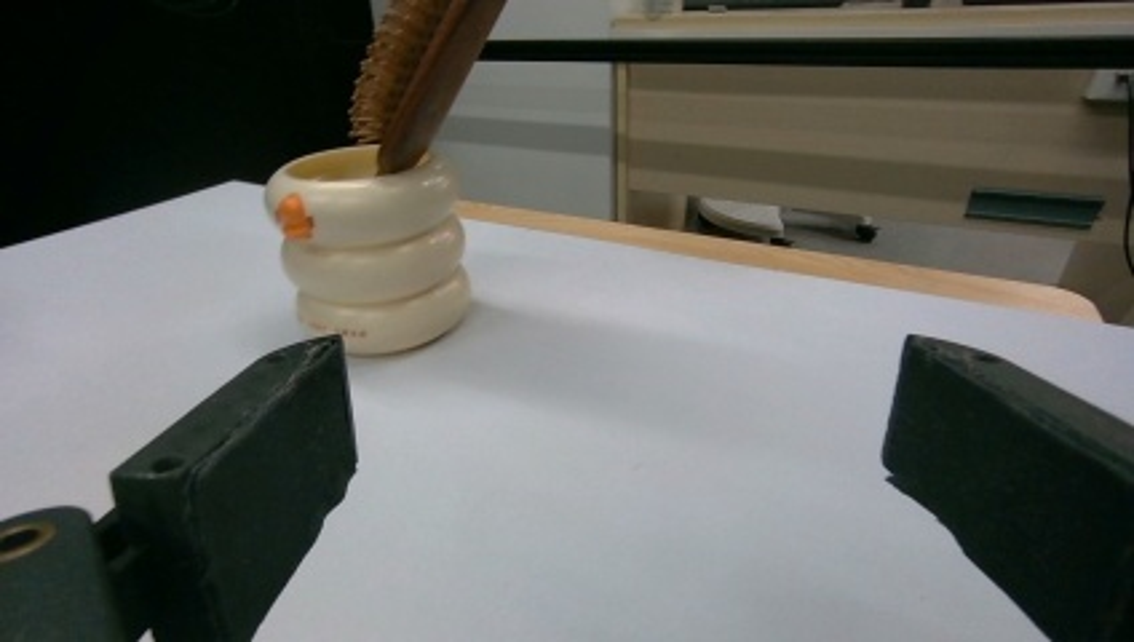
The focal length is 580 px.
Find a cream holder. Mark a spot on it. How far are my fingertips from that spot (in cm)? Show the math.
Where the fingertips would meet: pixel (611, 364), depth ≈ 11.2 cm
Cream holder: pixel (373, 228), depth ≈ 28.8 cm
Forward = object depth - fingertip depth = 28.8 - 11.2 = 17.6 cm
Right of the fingertips ≈ -10.4 cm
Down from the fingertips ≈ -5.4 cm
Straight-line distance = √(forward² + right² + down²) = √(17.6² + (-10.4)² + (-5.4)²) = 21.1 cm
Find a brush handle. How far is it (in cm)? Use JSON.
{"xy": [458, 41], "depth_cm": 25.9}
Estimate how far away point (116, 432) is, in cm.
27.7
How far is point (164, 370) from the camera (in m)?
0.323
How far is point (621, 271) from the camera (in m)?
0.415
